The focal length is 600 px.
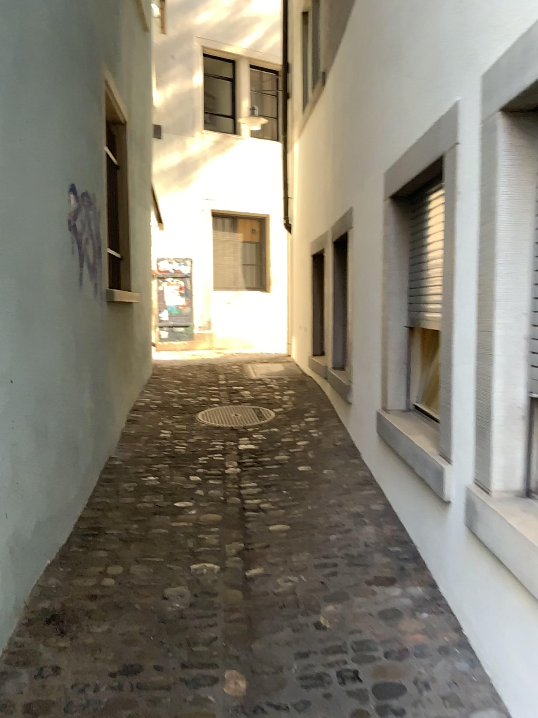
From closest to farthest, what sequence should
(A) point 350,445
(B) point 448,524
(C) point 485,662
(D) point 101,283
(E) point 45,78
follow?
(C) point 485,662
(B) point 448,524
(E) point 45,78
(D) point 101,283
(A) point 350,445

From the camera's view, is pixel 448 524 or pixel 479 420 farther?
pixel 448 524

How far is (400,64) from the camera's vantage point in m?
2.94

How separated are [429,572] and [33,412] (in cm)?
176

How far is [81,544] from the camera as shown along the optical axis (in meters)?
2.79

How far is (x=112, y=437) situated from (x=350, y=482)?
182 centimetres

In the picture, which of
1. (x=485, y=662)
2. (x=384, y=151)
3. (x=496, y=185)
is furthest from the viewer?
(x=384, y=151)

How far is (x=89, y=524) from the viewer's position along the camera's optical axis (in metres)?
2.99

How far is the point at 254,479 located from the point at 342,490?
0.55 meters

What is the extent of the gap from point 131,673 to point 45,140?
2128mm

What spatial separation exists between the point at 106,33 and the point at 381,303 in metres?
3.07

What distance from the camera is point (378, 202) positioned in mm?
3330

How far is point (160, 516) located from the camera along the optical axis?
3127 millimetres

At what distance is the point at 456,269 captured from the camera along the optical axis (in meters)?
2.09

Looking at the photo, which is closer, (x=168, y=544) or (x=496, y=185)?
(x=496, y=185)

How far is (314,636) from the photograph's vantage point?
7.00 feet

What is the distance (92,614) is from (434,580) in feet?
4.41

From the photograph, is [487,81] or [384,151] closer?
[487,81]

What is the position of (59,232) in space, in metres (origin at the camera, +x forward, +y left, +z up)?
(2.90, 1.02, 0.60)

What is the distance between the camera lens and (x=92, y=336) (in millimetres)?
3738

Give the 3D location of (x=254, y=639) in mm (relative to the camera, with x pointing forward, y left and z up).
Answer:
(2131, 54, -1004)

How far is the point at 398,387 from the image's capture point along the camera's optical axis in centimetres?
331

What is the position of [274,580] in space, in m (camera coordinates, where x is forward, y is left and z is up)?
(2.51, -0.02, -0.94)
